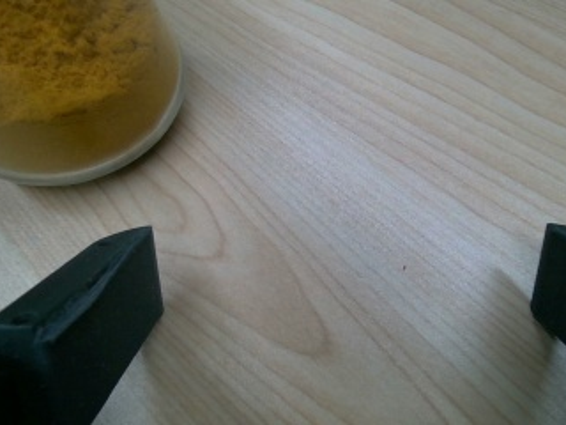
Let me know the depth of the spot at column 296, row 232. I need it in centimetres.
11.2 centimetres.
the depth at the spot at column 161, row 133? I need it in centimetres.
12.2 centimetres or so.
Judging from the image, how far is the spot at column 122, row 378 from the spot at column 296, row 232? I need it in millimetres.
That's roughly 58 millimetres.
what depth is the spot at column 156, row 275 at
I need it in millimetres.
The depth is 86 millimetres.
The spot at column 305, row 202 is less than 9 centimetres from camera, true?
No.
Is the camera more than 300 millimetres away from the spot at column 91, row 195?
No.
